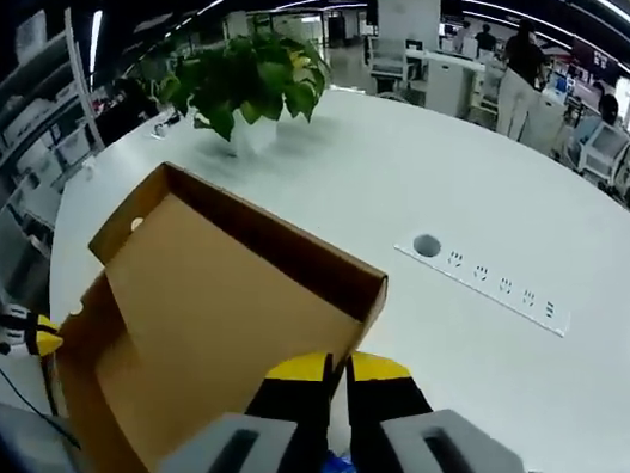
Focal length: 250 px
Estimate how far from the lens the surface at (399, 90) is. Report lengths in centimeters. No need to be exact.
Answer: 273 centimeters.
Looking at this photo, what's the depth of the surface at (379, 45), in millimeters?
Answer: 2360 millimeters.
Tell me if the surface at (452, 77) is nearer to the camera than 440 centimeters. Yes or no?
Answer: Yes.
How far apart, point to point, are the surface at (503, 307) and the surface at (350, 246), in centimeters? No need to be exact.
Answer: 23 centimeters.
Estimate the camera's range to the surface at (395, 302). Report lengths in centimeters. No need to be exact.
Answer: 28 centimeters.
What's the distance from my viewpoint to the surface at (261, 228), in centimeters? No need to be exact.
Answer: 19 centimeters.
